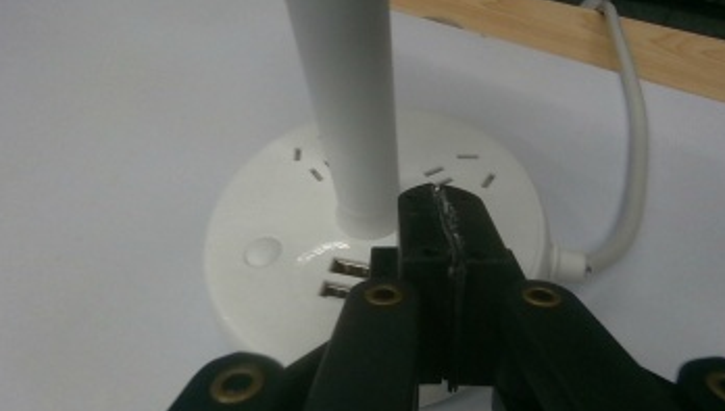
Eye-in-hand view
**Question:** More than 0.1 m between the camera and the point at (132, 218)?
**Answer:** Yep

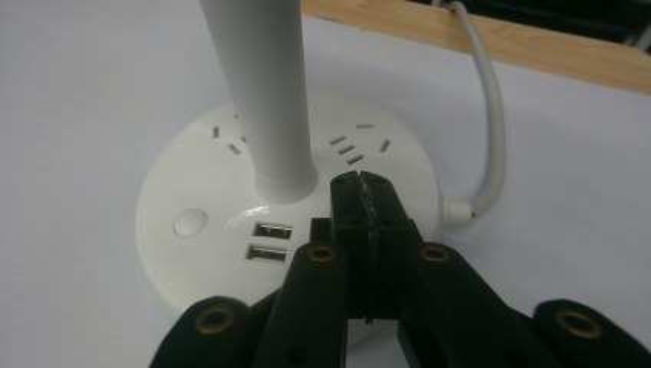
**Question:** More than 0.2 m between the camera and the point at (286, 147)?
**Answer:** Nope

